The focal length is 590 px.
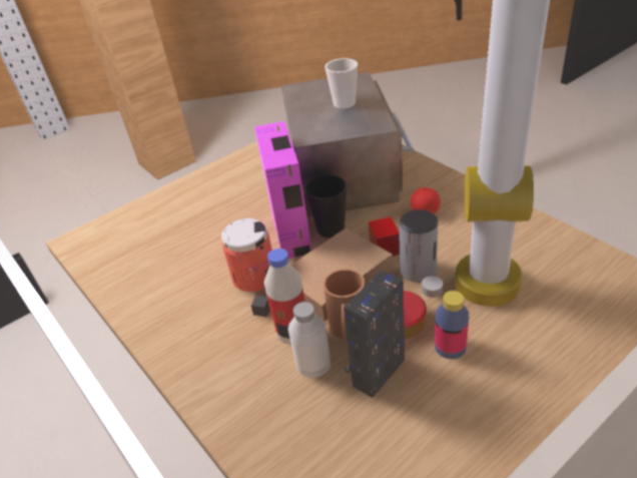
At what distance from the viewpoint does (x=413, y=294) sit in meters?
0.993

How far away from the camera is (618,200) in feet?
8.508

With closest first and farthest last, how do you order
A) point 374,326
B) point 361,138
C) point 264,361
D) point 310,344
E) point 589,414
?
point 589,414, point 374,326, point 310,344, point 264,361, point 361,138

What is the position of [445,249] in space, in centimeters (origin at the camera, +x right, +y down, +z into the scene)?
(24.3, 1.9, 112.5)

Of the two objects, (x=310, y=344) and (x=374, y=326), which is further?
(x=310, y=344)

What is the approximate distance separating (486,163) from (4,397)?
197.8 centimetres

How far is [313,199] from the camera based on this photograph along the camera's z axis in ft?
3.686

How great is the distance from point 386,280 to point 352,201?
440mm

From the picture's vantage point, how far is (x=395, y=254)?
1.122 meters

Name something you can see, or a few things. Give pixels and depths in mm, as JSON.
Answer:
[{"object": "bottle", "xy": [282, 292], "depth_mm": 906}, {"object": "mug", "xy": [336, 304], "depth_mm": 929}, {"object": "cap", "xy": [432, 287], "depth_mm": 1025}]

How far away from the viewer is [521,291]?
1.018 metres

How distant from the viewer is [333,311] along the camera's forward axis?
0.946 metres

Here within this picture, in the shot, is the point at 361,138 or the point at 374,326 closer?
the point at 374,326

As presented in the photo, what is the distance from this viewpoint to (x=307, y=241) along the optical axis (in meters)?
1.135

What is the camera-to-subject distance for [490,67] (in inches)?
30.25

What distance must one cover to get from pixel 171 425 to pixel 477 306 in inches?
51.67

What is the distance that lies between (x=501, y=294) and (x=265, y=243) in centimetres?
41.3

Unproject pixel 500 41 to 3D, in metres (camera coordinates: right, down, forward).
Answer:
(0.225, -0.243, 0.733)
